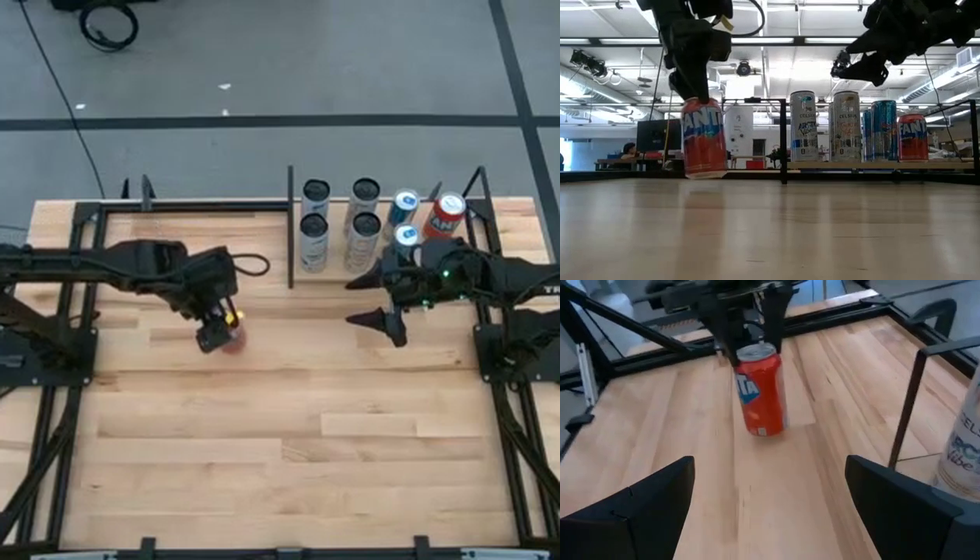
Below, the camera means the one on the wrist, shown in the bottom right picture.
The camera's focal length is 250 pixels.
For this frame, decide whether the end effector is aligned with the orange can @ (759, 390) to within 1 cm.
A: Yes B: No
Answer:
B
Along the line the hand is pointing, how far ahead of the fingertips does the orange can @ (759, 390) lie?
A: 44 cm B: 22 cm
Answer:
B
